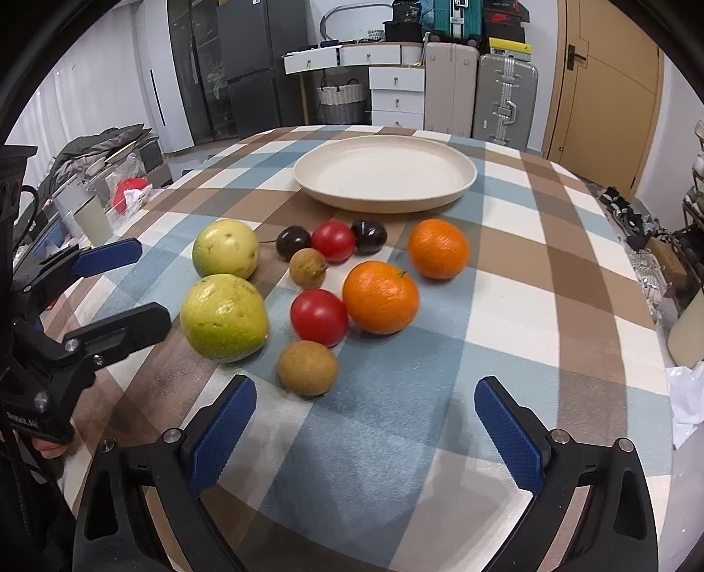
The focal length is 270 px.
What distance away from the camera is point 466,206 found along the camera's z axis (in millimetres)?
266

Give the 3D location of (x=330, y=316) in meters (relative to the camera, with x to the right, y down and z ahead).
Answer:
(-0.012, 0.016, 0.146)

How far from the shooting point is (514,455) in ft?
0.206

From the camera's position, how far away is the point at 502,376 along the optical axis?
138 mm

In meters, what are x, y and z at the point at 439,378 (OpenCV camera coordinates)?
(0.050, 0.053, 0.142)

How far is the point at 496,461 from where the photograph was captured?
4.10 inches

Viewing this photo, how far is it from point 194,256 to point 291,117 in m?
2.315

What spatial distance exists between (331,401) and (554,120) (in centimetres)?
249.4

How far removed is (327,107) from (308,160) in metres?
1.892

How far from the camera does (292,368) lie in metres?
0.126

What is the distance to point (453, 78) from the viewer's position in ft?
4.096

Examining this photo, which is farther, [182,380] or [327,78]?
[327,78]

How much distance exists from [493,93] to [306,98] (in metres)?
1.468

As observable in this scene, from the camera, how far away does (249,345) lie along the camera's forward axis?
142 mm

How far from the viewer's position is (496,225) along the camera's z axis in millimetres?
241

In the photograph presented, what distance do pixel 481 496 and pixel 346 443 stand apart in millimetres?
77

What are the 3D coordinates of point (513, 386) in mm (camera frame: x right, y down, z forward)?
(95, 58, 132)

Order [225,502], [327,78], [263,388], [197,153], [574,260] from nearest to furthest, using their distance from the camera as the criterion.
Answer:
[225,502] < [263,388] < [574,260] < [327,78] < [197,153]

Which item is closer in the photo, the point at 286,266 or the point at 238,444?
the point at 238,444

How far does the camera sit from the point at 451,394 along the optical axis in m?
0.135

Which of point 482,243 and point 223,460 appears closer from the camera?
point 223,460

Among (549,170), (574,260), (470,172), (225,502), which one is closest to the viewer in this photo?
(225,502)

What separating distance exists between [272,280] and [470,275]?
154mm
